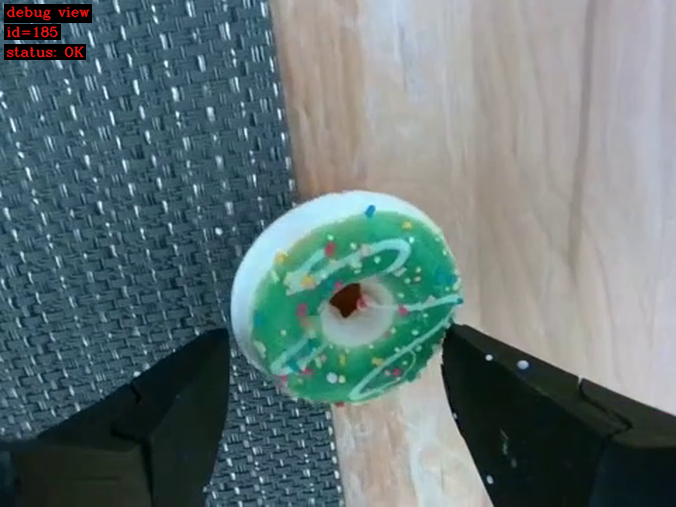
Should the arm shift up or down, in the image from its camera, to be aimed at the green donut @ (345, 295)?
up
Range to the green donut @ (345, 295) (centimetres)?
around 10.0cm
